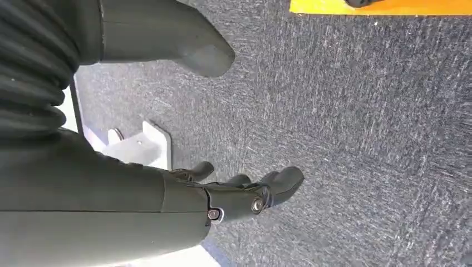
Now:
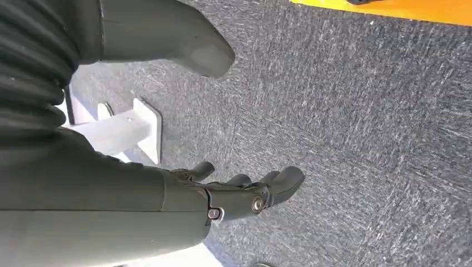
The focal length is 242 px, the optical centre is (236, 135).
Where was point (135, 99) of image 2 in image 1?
[144, 122]
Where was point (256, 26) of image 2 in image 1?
[259, 40]
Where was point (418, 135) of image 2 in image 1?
[439, 132]
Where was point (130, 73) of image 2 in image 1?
[138, 97]
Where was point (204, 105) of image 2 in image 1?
[212, 122]
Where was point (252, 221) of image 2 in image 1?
[270, 237]
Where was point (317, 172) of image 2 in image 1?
[334, 180]
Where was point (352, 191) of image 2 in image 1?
[374, 198]
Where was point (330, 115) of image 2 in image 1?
[342, 120]
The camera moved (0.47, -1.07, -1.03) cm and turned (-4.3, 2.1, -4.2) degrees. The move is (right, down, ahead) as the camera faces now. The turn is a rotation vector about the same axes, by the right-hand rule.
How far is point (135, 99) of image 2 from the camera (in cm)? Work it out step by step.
Match in image 1: (144, 122)
Lens distortion: small
With the camera's turn undone = (144, 122) rotated by (4.3, -2.1, 4.2) degrees = (135, 96)
Disparity in y = 96 − 99 = -3 px, too small to triangulate
Depth by eye ≈ 115.1 cm
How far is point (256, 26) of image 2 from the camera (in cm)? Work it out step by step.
Match in image 1: (259, 40)
Lens distortion: small
With the camera's turn undone = (259, 40) rotated by (4.3, -2.1, 4.2) degrees = (258, 20)
Disparity in y = 20 − 26 = -6 px, too small to triangulate
Depth by eye ≈ 60.7 cm
